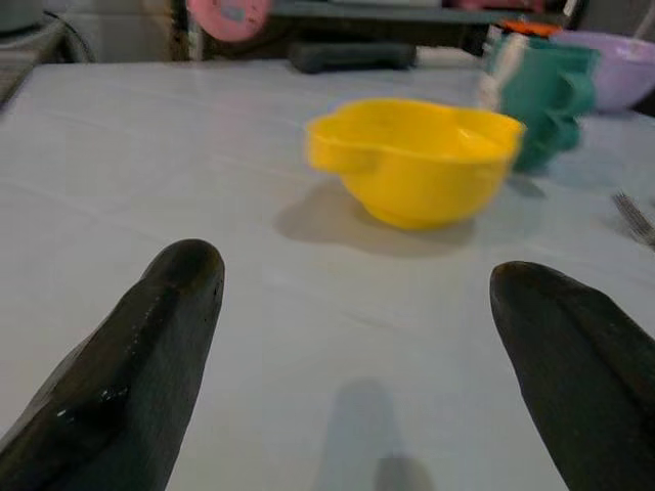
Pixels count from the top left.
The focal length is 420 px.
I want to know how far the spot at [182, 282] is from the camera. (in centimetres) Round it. The spot at [182, 282] sits about 8 centimetres away.
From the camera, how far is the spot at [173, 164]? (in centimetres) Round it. Maybe 31 centimetres.
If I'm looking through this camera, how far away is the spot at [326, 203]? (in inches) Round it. 11 inches, roughly.
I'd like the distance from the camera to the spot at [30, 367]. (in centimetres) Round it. Somewhere near 16 centimetres.
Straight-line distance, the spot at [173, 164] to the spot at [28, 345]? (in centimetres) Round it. Close to 18 centimetres.
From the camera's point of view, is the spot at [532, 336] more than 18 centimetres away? No.
